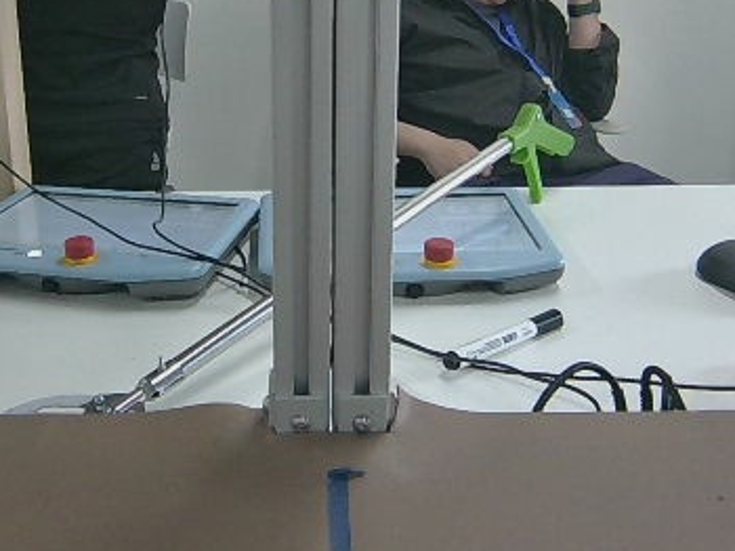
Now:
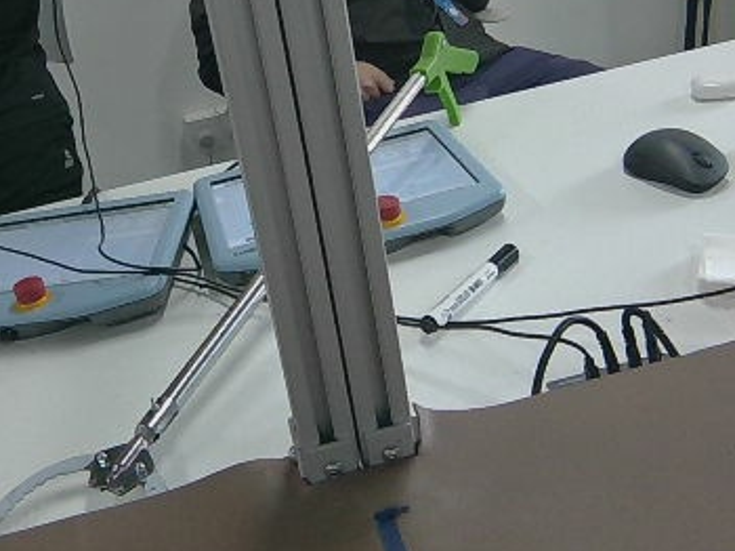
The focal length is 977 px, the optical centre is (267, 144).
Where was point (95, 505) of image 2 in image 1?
hidden
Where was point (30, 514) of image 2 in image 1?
hidden
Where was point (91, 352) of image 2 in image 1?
[120, 316]
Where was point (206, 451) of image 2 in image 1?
hidden
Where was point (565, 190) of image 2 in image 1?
[628, 276]
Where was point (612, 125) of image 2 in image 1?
[697, 232]
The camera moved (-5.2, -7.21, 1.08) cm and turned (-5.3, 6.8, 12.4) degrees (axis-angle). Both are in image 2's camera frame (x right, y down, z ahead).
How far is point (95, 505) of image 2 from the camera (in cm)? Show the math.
Same point in image 1: hidden, so can't triangulate
Estimated depth ≈ 67.8 cm
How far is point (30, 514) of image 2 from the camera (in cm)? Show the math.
Same point in image 1: hidden, so can't triangulate
Estimated depth ≈ 68.1 cm
